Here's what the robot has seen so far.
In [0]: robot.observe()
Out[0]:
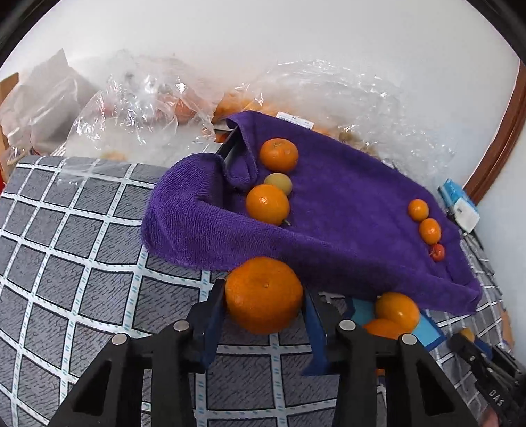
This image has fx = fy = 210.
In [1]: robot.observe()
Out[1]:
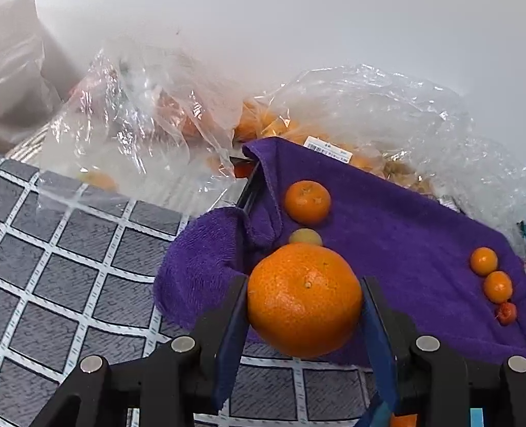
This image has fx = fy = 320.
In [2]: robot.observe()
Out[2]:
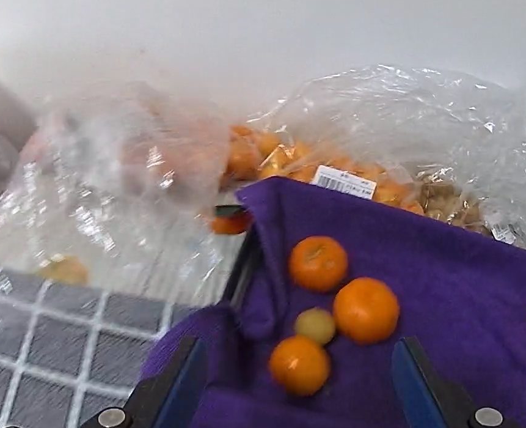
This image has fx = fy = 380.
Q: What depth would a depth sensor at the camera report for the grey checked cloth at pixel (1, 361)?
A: 172 mm
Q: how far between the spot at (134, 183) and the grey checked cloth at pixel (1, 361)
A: 157 mm
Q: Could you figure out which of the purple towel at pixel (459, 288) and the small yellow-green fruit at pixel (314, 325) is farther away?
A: the purple towel
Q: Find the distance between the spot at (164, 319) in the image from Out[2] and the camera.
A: 221 mm
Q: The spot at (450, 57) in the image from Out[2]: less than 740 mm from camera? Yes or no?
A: yes
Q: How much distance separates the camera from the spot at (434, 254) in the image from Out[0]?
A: 201 mm
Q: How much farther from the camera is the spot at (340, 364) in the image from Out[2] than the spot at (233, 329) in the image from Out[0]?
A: 104 mm
